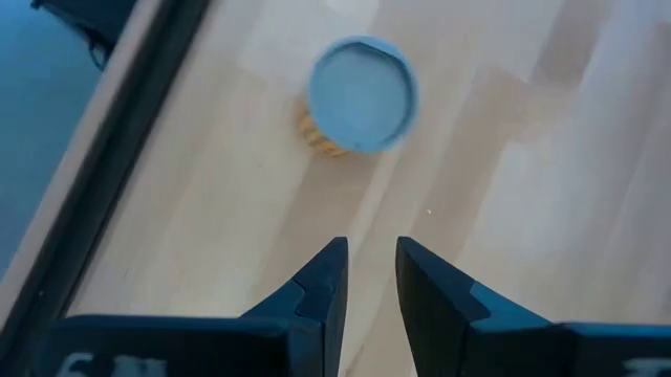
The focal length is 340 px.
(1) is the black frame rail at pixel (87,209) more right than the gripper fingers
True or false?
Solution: false
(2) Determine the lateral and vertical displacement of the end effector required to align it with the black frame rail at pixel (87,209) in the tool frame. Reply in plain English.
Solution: Go 159 millimetres left and 22 millimetres down.
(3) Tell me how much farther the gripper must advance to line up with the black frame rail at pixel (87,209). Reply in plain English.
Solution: Around 86 millimetres to go.
